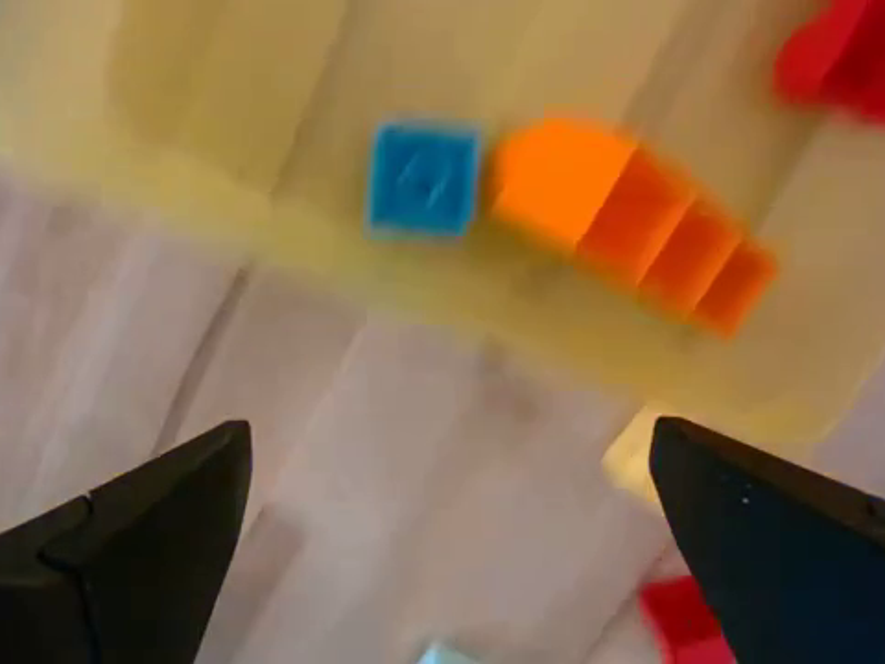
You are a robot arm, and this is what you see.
To separate the orange block at pixel column 742, row 283 from the blue block at pixel column 423, row 187 by inserting the gripper between them, on which side of the orange block at pixel column 742, row 283 does it enter in the image, left or right? Format: JSON
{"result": "left"}
In a mirror-image copy of the picture, is the orange block at pixel column 742, row 283 farther right than the blue block at pixel column 423, row 187? Format: JSON
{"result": "no"}
Starting a slow upward pan at the bottom of the picture, which would a viewer see before the other: the red block at pixel column 865, row 58 or the orange block at pixel column 742, row 283? Format: JSON
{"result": "the orange block"}
To put the red block at pixel column 865, row 58 dead centre, is aiming the camera a bit more to the right the correct fix? Format: JSON
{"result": "yes"}
